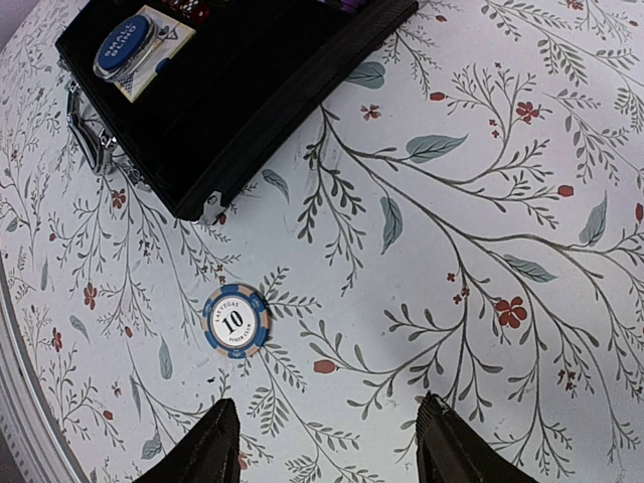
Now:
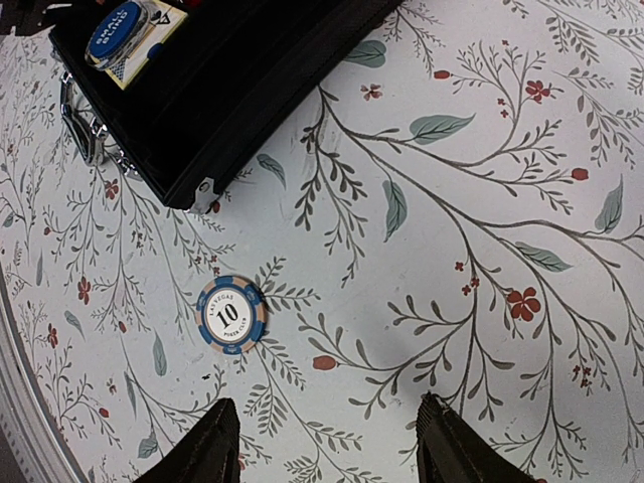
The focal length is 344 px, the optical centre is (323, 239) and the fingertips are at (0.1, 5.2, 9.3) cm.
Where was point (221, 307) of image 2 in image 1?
[227, 314]
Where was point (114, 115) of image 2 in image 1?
[124, 127]
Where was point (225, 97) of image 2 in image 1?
[232, 113]
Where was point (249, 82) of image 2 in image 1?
[254, 99]
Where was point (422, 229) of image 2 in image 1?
[416, 243]
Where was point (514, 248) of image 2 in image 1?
[502, 260]
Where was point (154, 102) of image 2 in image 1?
[162, 115]
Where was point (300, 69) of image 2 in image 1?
[304, 90]
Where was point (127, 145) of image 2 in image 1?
[137, 158]
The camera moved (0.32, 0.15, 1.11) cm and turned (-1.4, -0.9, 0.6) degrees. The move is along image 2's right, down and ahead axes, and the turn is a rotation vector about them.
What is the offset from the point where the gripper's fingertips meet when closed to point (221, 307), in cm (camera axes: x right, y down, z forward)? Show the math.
In image 1: (227, 314)
Lens distortion: small
Corrected for the turn = (227, 314) rotated by (1.4, 0.9, -0.6) degrees = (234, 306)
Shift in x = 234 - 221 = 13 px
Pixels from centre = 234 - 323 = -89 px
Depth = (focal length · move right - pixels from centre · move ahead) / shift = (344 · 0.32 - (-89) · 1.11) / 13 = (110.08 - (-98.79)) / 13 = 208.87 / 13 = 16.1 cm
Right of the camera ≈ -5.0 cm
Down from the camera ≈ 3.3 cm
From the fingertips = (right, down, depth) - fingertips = (-5.0, 3.3, 16.1) - (0.1, 5.2, 9.3) = (-5.1, -1.9, 6.8) cm
Would the fingertips close on that exact spot? no
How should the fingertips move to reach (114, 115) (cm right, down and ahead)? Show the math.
In image 1: (124, 127)
Lens distortion: too large to triangulate
Estimated depth ≈ 16.5 cm
Right of the camera ≈ -12.2 cm
Down from the camera ≈ -7.2 cm
From the fingertips = (right, down, depth) - fingertips = (-12.2, -7.2, 16.5) - (0.1, 5.2, 9.3) = (-12.3, -12.4, 7.2) cm
Would the fingertips close on that exact spot? no
